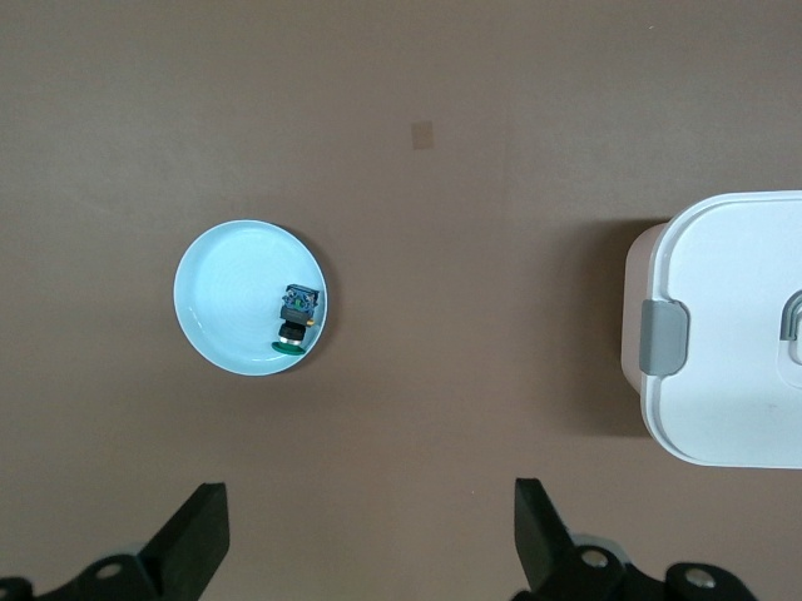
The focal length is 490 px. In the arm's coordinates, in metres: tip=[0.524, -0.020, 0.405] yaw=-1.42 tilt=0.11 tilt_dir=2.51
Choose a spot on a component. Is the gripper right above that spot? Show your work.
Component: pixel (297, 319)
Where the gripper would land: (424, 299)
Offset right in the image ≈ -0.143 m
Offset up in the image ≈ -0.017 m
Image right, in the arm's axes = (cos(yaw), sin(yaw)) = (cos(-1.42), sin(-1.42)) = (0.150, -0.989)
Image up, in the arm's axes = (-sin(yaw), cos(yaw)) = (0.989, 0.150)
Move = offset right × image right + offset up × image up = -0.143 × (0.150, -0.989) + (-0.017) × (0.989, 0.150) = (-0.038, 0.139) m
Target = tip + move = (0.524, -0.020) + (-0.038, 0.139) = (0.486, 0.119) m
Distance to move = √((-0.038)² + 0.139²) = 0.144 m
Lined up (within 0.02 m)? 0.144 ≥ 0.02, so no
